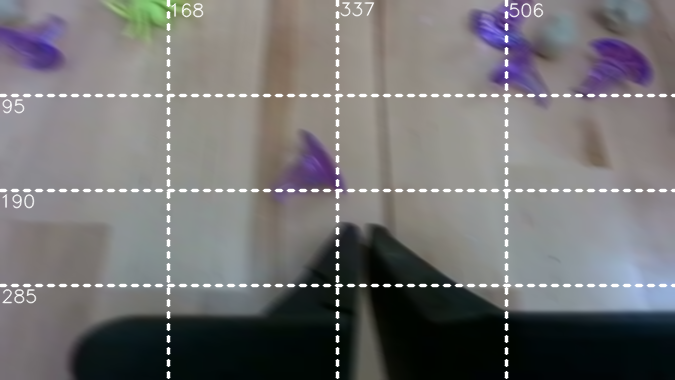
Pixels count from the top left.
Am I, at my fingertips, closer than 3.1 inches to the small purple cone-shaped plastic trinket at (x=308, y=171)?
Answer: Yes.
